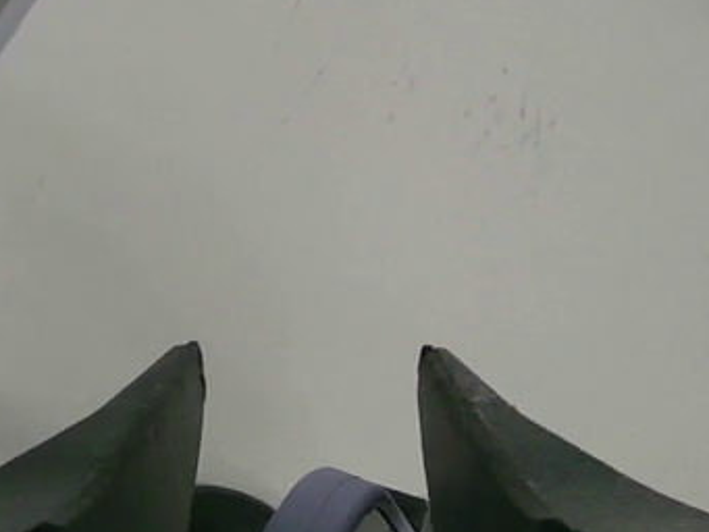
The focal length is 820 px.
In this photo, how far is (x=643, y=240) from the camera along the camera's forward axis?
1.572 feet

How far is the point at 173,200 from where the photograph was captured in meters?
0.39

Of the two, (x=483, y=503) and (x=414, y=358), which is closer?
(x=483, y=503)

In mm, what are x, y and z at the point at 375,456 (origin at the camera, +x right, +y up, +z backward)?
(9, -88, -380)

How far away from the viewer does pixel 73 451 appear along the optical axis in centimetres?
9.3

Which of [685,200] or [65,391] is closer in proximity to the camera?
[65,391]

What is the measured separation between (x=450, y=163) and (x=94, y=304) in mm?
205

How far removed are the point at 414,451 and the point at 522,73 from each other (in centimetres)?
23.7

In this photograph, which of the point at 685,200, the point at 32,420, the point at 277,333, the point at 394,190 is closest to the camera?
the point at 32,420

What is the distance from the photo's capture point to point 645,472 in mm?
428

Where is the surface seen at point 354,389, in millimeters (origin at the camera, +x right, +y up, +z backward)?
(0, -59, -387)

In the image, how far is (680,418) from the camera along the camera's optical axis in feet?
1.47

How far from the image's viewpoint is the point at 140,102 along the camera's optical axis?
0.40m

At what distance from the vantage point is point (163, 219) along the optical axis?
38.1 centimetres

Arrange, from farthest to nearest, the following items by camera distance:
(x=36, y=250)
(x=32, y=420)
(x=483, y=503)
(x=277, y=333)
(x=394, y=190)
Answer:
(x=394, y=190)
(x=277, y=333)
(x=36, y=250)
(x=32, y=420)
(x=483, y=503)

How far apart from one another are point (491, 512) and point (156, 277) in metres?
0.30

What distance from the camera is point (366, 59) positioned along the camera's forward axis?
0.45 meters

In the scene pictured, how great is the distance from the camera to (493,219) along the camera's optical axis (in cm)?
44.7

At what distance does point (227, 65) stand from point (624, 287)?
0.819 feet

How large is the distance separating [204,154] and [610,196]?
0.24m

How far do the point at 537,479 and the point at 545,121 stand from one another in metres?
0.42

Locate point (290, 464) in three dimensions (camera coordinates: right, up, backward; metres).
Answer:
(-0.029, -0.089, -0.365)

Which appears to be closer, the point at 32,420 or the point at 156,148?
the point at 32,420
